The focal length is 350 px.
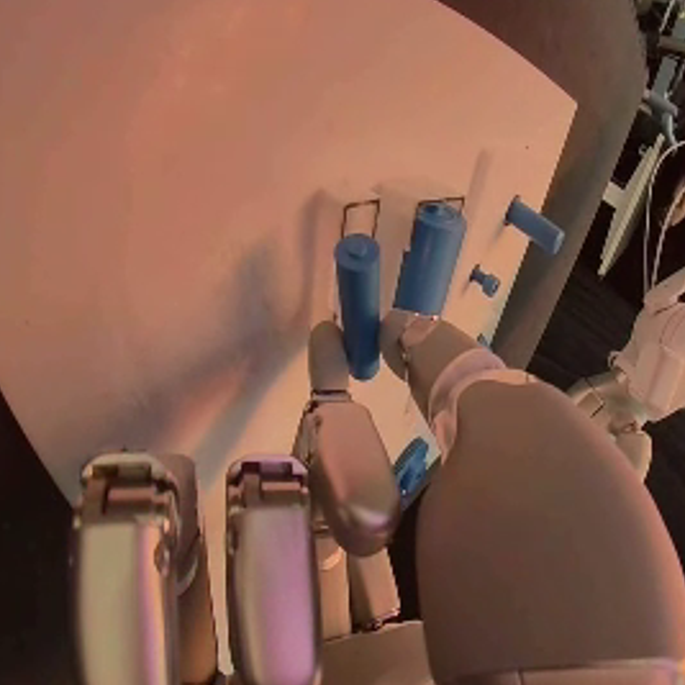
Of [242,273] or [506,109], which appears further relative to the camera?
[506,109]

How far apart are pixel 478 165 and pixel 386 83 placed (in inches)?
3.58

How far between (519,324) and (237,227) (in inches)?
18.61

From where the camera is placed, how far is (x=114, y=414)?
0.102m

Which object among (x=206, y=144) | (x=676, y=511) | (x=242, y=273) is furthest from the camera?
(x=676, y=511)

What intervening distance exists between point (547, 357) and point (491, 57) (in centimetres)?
145.9

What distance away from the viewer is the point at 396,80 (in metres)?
0.124

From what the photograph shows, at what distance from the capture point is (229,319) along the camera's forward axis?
4.86 inches

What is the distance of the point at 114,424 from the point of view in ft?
0.339

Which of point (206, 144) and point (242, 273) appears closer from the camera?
point (206, 144)

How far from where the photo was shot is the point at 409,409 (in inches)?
11.26

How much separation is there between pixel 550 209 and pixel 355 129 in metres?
0.307

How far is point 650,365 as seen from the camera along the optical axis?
24.8 centimetres

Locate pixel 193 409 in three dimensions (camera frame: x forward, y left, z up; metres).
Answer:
(0.126, 0.057, -0.018)

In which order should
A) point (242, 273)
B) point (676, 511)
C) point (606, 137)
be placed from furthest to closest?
point (676, 511), point (606, 137), point (242, 273)

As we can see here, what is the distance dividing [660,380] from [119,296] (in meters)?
0.393

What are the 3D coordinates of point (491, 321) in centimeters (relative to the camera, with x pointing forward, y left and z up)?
(33.3, -15.1, 2.0)

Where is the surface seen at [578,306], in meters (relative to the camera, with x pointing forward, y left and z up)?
(1.709, -1.348, 0.222)

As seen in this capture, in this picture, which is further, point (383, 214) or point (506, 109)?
point (506, 109)

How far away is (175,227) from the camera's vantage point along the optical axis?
0.096 m

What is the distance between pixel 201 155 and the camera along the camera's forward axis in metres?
0.092

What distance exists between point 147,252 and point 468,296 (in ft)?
0.724

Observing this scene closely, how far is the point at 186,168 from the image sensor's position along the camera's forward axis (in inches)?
3.56
